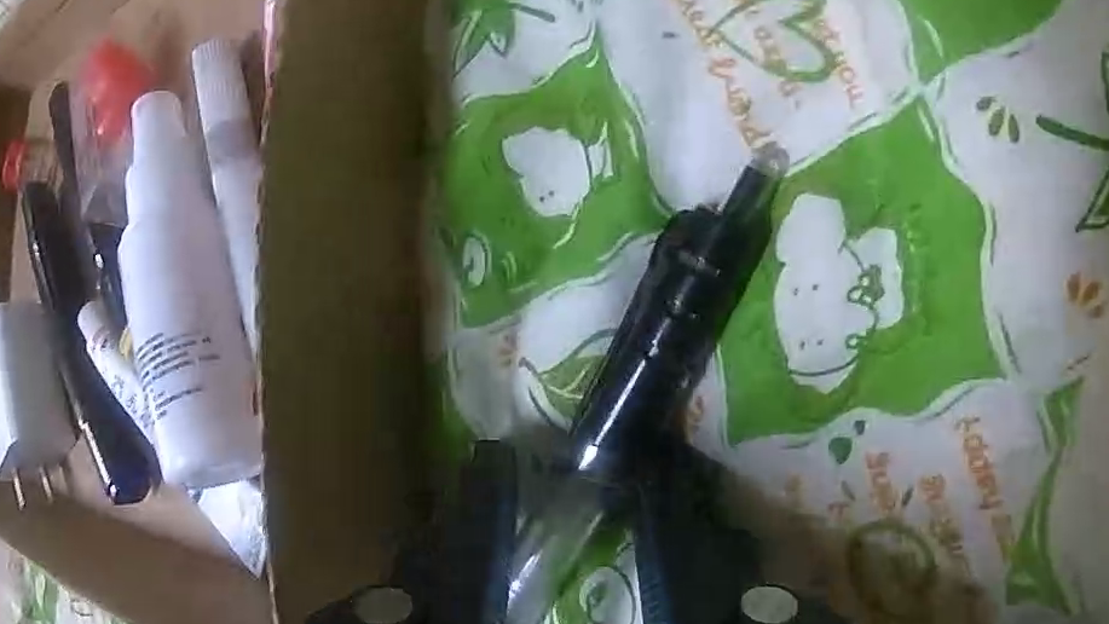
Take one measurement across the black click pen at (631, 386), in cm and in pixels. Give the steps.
Actual span ≈ 1.3 cm
Opposite edges: (598, 370), (680, 412)
Apparent span = √((680 − 598)² + (412 − 370)²) = 92 px
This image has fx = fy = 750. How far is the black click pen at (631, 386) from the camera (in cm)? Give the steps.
Distance = focal length × actual span ÷ apparent span = 750 × 1.3 ÷ 92 = 10.6 cm
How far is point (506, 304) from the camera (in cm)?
12.4
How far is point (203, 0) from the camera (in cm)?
19.8
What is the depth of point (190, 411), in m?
0.133
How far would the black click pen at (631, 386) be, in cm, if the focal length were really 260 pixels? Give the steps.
Distance = focal length × actual span ÷ apparent span = 260 × 1.3 ÷ 92 = 3.7 cm
